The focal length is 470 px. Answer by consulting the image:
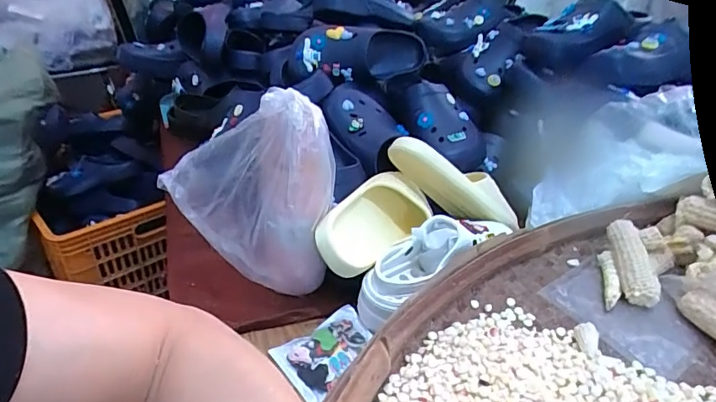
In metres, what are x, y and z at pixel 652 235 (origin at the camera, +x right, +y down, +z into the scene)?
(0.375, 0.044, 0.597)

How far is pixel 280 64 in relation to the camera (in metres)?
0.899

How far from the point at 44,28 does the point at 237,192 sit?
1.762 m

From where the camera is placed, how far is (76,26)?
175.4cm

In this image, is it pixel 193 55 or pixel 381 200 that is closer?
pixel 381 200

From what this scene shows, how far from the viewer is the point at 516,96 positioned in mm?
927

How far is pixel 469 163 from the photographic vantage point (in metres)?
0.752

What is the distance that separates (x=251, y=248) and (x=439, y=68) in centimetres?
73.1

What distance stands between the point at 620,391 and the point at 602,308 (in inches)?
5.07

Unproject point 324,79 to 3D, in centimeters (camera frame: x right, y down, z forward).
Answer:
(-6.1, -21.7, 84.0)

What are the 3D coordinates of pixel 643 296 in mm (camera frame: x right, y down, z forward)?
(332, 111, 546)

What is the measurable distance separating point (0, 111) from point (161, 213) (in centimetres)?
37.4

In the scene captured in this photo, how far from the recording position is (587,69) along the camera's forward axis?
0.826 meters

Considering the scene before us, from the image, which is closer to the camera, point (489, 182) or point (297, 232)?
point (297, 232)

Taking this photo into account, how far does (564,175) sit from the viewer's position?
0.701 m

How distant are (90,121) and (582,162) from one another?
1.387m

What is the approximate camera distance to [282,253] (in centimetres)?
56.6

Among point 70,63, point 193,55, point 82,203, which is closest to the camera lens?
point 193,55

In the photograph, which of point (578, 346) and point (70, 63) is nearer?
point (578, 346)

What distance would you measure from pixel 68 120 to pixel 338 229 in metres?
1.204

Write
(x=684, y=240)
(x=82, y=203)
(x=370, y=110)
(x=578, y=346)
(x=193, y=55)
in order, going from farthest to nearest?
1. (x=82, y=203)
2. (x=193, y=55)
3. (x=370, y=110)
4. (x=684, y=240)
5. (x=578, y=346)

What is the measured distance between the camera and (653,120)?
67.2 centimetres

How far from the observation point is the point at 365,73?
0.932 metres
